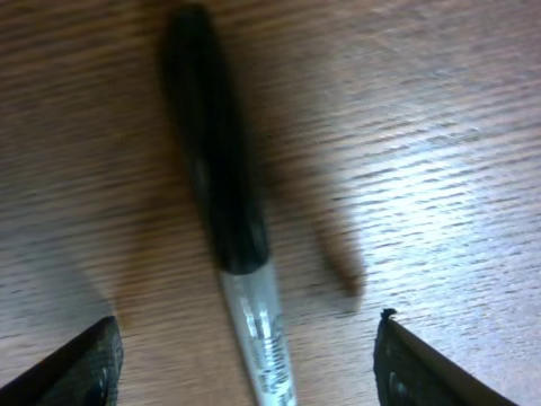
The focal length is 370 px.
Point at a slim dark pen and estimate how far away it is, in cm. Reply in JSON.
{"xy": [196, 77], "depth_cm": 7.0}
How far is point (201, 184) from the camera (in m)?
0.080
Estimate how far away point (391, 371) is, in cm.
8.4
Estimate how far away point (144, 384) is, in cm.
11.2
